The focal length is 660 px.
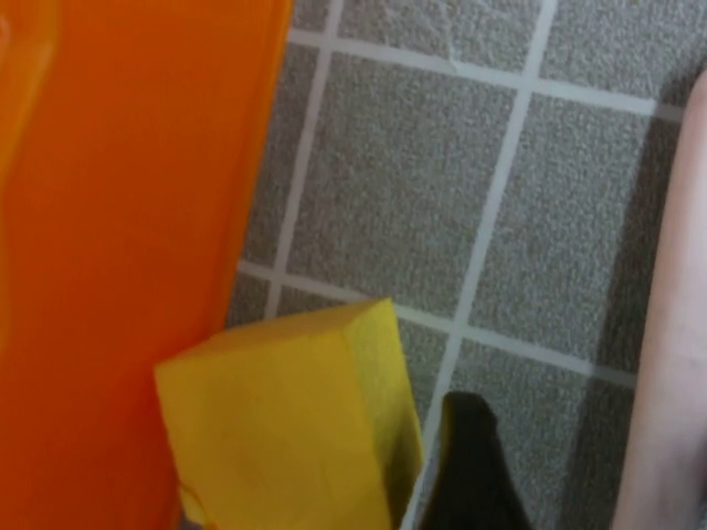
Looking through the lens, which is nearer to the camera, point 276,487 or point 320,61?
point 276,487

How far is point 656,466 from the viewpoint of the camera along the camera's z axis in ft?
0.379

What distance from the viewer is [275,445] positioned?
0.102 meters

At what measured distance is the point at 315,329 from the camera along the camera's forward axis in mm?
105

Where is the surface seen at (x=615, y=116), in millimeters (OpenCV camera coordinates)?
(47, -28, 119)

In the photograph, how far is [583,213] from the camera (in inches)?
4.82

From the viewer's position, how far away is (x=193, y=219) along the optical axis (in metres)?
0.115

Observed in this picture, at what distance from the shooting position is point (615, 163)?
0.394 feet

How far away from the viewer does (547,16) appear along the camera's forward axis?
0.120m

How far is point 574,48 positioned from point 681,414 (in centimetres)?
6.6

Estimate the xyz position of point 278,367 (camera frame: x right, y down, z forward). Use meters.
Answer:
(-0.011, 0.014, 0.101)

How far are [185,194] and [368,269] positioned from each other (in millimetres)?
40

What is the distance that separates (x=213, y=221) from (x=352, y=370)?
0.138ft

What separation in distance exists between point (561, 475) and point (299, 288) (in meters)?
0.063

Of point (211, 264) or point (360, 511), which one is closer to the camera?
point (360, 511)

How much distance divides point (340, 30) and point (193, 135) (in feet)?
0.129

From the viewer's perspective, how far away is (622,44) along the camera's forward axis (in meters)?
0.117

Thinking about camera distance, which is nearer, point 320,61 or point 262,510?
point 262,510

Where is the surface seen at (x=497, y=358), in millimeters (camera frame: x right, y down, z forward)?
(29, 16, 130)

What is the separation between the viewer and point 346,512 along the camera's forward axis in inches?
3.98

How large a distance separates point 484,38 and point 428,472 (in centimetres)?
8.5
